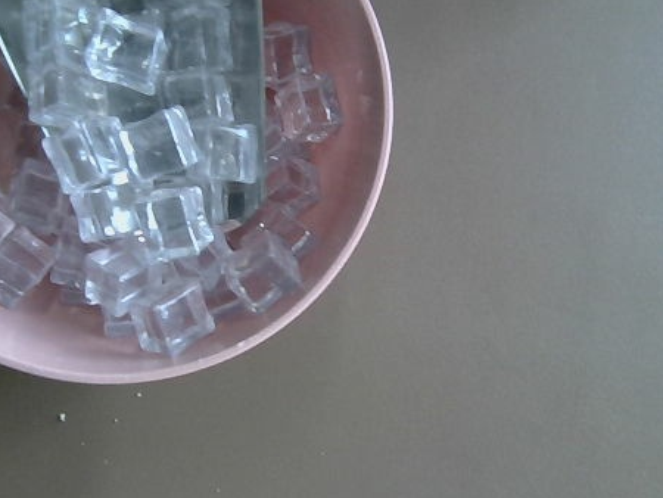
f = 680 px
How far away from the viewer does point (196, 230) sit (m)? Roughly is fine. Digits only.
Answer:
0.25
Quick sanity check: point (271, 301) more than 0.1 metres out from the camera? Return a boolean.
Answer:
True
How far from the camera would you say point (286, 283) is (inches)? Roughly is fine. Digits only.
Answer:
10
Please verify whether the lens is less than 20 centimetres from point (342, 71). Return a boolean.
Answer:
False
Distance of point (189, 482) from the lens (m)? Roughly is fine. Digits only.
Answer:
0.33
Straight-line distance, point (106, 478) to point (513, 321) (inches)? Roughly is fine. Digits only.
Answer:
9
